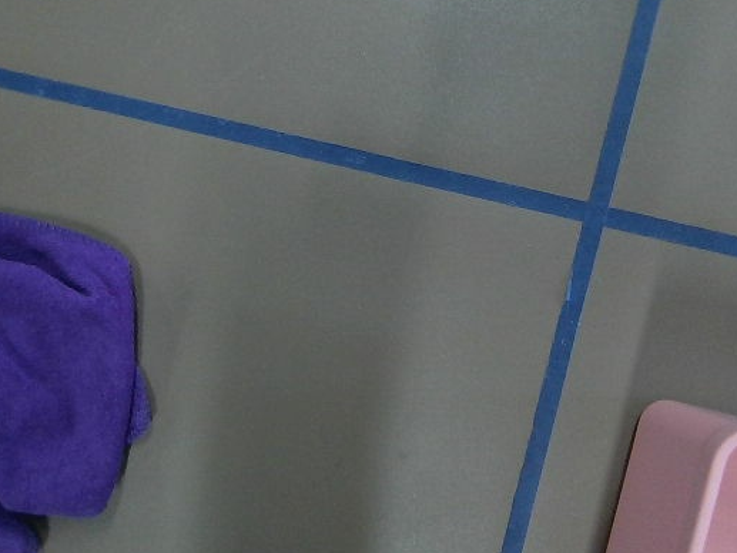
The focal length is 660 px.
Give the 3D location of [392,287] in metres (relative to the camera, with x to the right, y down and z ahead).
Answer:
(0.012, 0.005, 0.328)

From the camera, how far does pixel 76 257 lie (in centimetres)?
32.6

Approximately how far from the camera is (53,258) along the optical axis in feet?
1.08

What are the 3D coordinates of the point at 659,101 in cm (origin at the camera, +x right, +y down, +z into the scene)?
(14.0, -8.4, 31.5)

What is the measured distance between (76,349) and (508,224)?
221mm

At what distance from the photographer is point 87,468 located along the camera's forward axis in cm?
32.9

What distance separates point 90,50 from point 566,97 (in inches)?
9.53

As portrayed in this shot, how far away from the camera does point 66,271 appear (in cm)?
32.5

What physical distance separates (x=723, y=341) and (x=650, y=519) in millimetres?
100

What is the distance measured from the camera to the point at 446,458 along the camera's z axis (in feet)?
1.07

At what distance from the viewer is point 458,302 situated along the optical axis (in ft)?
1.07

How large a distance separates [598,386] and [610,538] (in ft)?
0.24

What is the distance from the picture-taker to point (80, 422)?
331 mm

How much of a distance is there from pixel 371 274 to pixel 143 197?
0.12 m

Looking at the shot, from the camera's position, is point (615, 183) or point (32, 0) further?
point (32, 0)

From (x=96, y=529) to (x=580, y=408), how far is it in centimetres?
25.5

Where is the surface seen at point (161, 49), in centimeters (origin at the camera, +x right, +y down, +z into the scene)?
(-10.5, -11.6, 33.7)

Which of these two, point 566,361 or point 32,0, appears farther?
point 32,0

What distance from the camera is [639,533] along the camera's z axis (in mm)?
277

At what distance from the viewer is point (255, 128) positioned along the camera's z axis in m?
0.33
